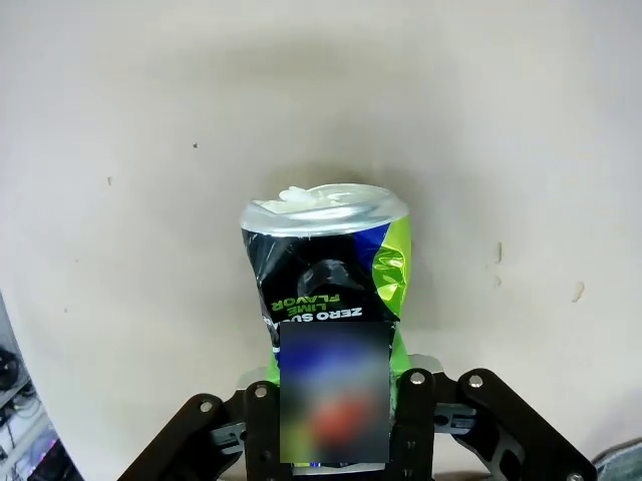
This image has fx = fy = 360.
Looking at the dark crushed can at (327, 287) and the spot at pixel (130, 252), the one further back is the spot at pixel (130, 252).
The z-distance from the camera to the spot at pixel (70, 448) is 245 millimetres.
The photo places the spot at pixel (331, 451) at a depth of 84 millimetres.
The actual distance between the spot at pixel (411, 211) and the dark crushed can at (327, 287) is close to 68 millimetres.
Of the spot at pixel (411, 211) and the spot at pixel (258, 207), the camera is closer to the spot at pixel (258, 207).
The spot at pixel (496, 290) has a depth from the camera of 166 millimetres.
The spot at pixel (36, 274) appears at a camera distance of 186 millimetres.
